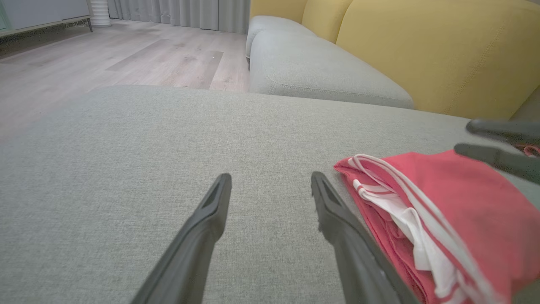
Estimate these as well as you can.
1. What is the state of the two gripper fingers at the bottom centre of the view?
The two fingers are apart, leaving the gripper open.
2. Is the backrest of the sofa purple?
No, it is yellow.
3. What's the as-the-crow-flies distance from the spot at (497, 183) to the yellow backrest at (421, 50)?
76.9 centimeters
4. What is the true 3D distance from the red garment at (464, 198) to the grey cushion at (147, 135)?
37.0 centimeters
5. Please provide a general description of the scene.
The view shows a sofa with pale grey seating in an indoor room, with a piece of fabric resting on the seat. Dark gripper fingers extend into the view from the lower edge, and a light wood-look floor leads to curtains in the background.
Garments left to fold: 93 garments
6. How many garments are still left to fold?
93 garments
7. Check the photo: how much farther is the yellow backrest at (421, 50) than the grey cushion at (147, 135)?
49.7 centimeters
